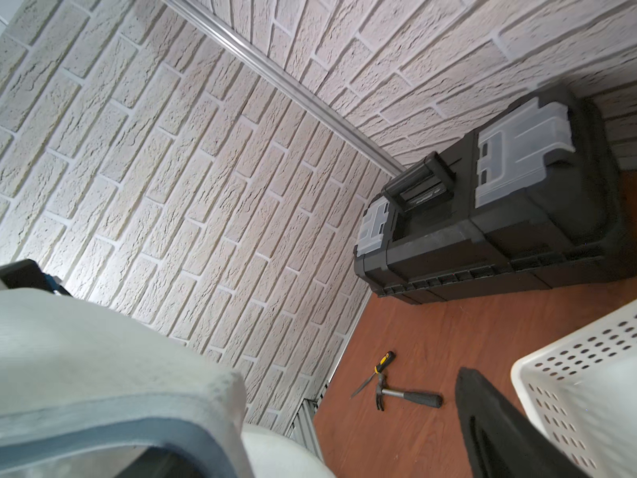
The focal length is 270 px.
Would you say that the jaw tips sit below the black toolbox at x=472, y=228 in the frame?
yes

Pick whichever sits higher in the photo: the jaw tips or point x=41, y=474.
the jaw tips

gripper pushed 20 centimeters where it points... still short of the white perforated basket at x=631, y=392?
no

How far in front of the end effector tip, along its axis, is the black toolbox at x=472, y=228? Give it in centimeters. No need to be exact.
25 centimeters

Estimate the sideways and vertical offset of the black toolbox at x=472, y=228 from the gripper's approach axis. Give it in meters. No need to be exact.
0.15 meters to the right, 0.06 meters down

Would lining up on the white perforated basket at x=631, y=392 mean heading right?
yes

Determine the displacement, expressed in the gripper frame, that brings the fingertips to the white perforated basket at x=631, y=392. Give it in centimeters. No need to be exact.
29 centimeters to the right, 17 centimeters down, 12 centimeters forward

